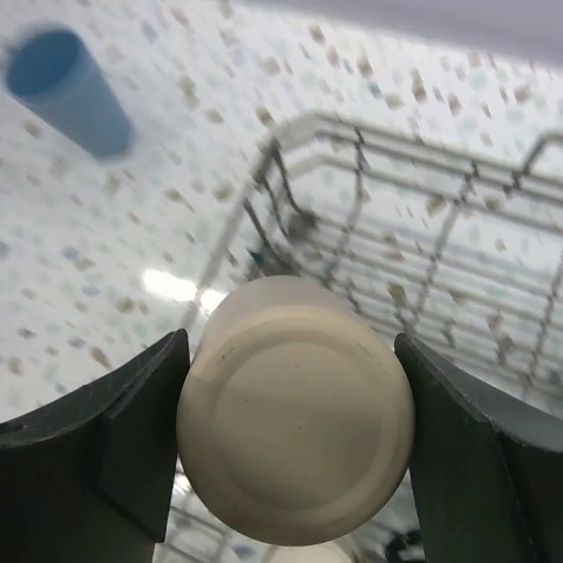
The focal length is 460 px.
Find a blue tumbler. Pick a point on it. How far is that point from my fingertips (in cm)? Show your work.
Where the fingertips would meet: pixel (293, 344), depth ≈ 14.9 cm
Blue tumbler: pixel (52, 76), depth ≈ 48.1 cm
Ahead = object depth - fingertip depth = 48.1 - 14.9 = 33.2 cm
Right of the fingertips ≈ -25.7 cm
Down from the fingertips ≈ -24.1 cm
Distance = √(ahead² + right² + down²) = √(33.2² + (-25.7)² + (-24.1)²) = 48.4 cm
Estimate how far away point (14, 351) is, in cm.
49.7
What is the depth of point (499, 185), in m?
0.482
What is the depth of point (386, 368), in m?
0.114
